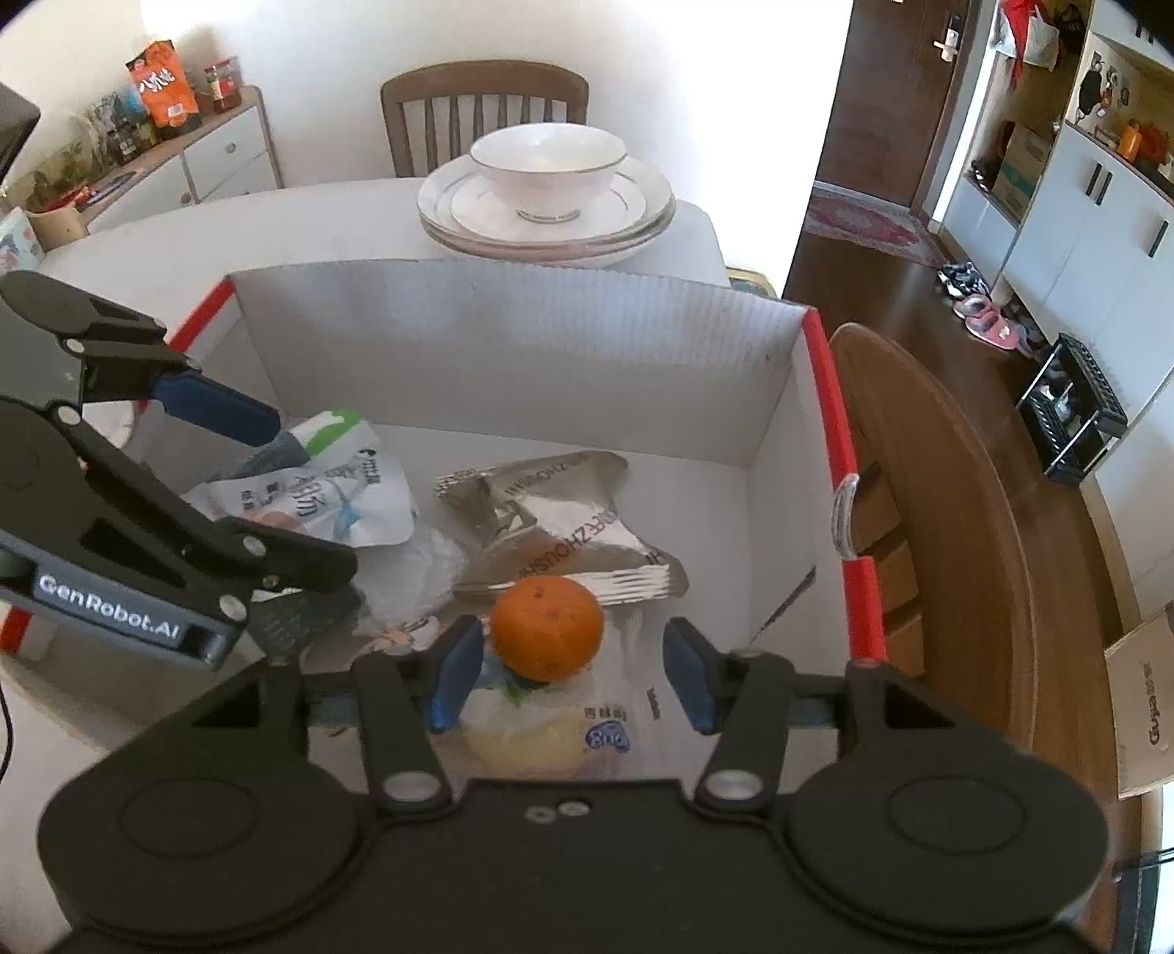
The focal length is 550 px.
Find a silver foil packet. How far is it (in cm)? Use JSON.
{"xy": [544, 518], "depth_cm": 21.1}
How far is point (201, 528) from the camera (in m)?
0.11
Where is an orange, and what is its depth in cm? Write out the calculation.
Position in the image: (548, 621)
Opposite edges: (547, 576), (547, 682)
Size in pixels = 682 - 576 = 106 px
Real size ≈ 3.4 cm
Distance from the camera = focal length × real size / size in pixels = 550 × 3.4 / 106 = 17.6 cm
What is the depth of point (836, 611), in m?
0.14
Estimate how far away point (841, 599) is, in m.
0.14
